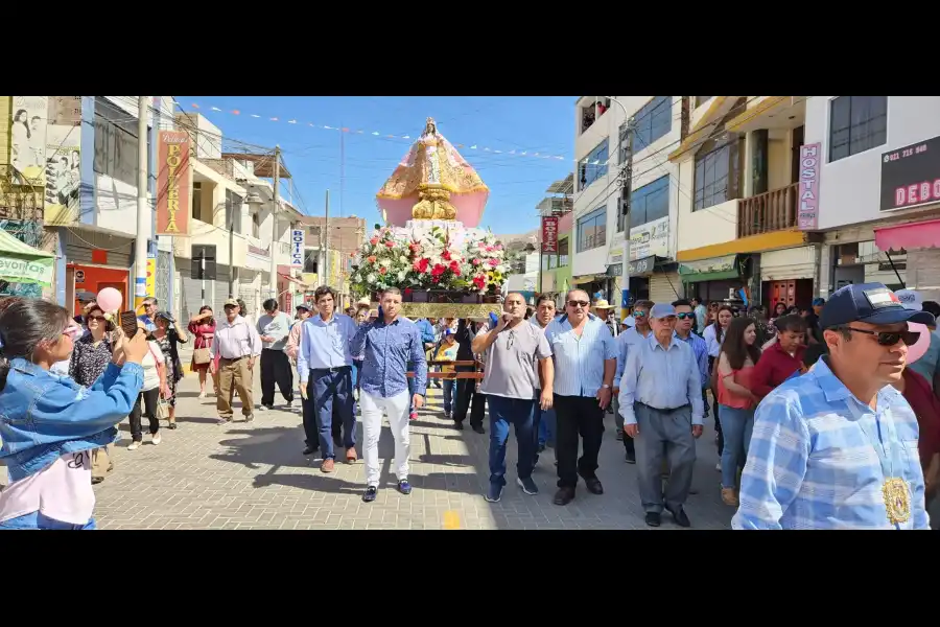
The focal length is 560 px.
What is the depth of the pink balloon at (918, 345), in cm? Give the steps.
Edge pixels: (913, 322), (911, 364)
True size ≈ 26.2 cm
Apparent size = √((913 - 911)² + (364 - 322)²) = 42 px
Depth = focal length · true size / apparent size = 560 · 26.2 / 42 = 349.3 cm
